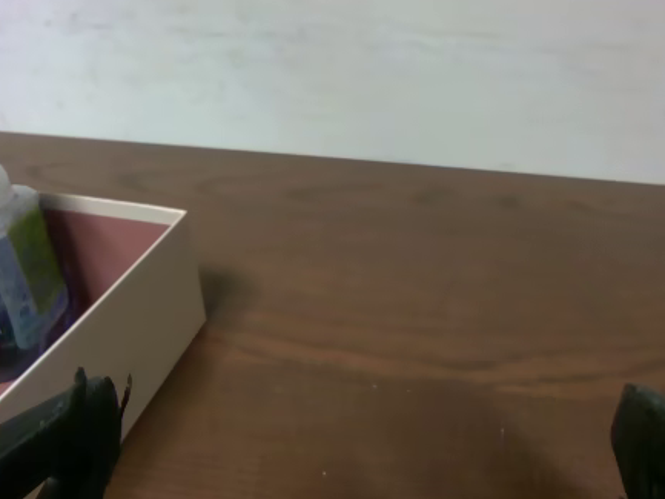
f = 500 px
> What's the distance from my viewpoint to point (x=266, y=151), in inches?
24.9 inches.
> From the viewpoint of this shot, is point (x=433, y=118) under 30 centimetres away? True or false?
False.
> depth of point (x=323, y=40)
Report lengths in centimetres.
54.6 centimetres.
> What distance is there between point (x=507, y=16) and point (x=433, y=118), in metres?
0.131 metres.
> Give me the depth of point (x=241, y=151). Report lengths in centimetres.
63.6 centimetres.
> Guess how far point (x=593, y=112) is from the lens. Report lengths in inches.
20.9 inches.
